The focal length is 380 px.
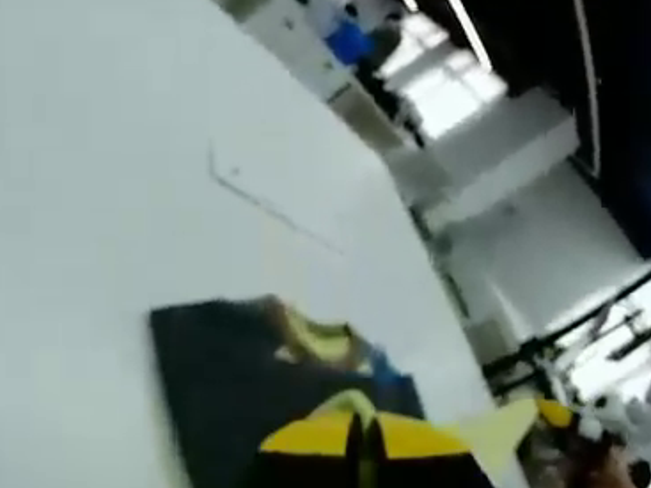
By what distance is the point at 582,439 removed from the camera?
12.69 inches

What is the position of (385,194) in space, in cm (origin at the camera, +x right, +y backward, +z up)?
(16.3, -101.5, 13.6)

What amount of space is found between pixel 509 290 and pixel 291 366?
15.359ft

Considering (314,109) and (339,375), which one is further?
(314,109)

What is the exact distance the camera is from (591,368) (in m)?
3.41

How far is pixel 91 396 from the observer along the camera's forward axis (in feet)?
0.50

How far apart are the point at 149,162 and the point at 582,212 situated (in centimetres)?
522.5

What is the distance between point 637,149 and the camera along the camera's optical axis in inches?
111.89

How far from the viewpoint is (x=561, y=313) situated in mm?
3871

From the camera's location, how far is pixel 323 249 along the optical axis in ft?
1.57

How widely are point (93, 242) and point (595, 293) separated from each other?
194.55 inches

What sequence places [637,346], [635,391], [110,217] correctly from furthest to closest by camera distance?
[635,391] > [637,346] > [110,217]

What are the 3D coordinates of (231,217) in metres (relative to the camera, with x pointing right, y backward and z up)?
(-0.090, -0.351, 0.026)

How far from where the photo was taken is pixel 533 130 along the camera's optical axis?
374.9cm

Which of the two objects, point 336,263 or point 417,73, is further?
point 417,73

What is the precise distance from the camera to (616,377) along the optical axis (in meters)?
3.22

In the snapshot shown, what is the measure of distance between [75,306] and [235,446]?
0.408 feet

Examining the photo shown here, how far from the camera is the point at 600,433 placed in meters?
0.32

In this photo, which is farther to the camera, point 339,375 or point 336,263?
point 336,263

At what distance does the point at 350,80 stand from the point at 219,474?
8.136 ft

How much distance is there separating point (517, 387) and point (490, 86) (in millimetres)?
4587

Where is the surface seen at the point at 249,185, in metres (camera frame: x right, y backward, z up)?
(-0.085, -0.410, 0.065)

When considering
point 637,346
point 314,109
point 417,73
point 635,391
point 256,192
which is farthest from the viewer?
point 417,73
